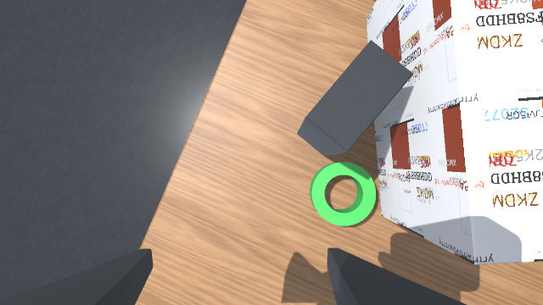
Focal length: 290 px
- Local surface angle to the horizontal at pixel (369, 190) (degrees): 0
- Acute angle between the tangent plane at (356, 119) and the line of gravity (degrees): 90
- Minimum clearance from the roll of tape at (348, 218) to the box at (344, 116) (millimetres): 8
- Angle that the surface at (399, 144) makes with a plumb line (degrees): 0
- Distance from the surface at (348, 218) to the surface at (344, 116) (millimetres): 109
